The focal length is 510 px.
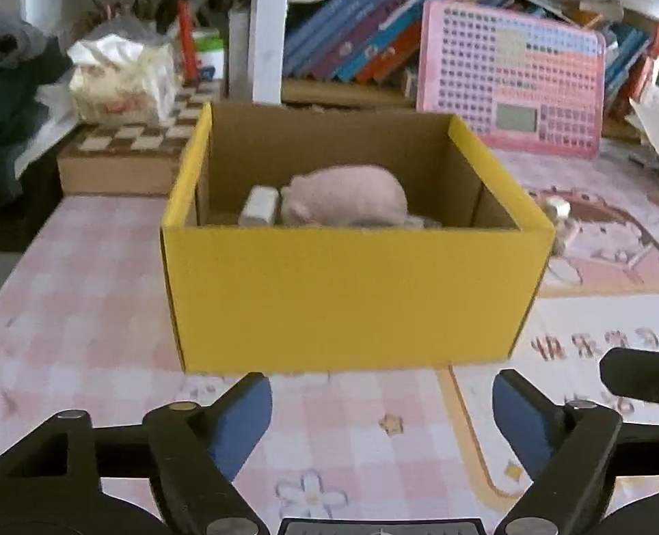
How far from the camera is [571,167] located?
70.6 centimetres

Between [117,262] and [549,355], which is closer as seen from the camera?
[549,355]

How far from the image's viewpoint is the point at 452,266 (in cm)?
30.6

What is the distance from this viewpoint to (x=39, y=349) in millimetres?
341

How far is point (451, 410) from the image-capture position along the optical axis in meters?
0.332

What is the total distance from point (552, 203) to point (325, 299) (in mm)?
354

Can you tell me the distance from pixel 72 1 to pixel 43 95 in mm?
394

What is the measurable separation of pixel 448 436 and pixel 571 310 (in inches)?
7.74

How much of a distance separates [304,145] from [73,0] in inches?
27.68

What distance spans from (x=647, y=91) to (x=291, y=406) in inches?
34.08

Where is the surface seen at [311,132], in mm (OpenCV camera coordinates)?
(-18, -124, 462)

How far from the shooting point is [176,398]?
324mm

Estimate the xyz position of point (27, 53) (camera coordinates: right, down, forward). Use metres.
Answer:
(-0.401, -0.271, 0.539)

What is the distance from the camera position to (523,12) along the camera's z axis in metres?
0.685

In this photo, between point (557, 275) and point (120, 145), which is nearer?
point (557, 275)

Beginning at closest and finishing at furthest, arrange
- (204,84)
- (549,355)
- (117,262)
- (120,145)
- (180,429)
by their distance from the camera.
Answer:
(180,429) → (549,355) → (117,262) → (120,145) → (204,84)

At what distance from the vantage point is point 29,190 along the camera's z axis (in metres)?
0.486

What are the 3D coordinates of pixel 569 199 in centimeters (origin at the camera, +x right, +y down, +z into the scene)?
(31.2, -9.0, 61.3)

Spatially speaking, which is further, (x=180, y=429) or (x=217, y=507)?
(x=180, y=429)

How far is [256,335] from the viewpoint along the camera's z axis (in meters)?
0.323

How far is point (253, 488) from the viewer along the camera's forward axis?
276 mm

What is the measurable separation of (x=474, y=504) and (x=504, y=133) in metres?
0.593

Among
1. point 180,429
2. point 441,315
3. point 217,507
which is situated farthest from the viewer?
point 441,315
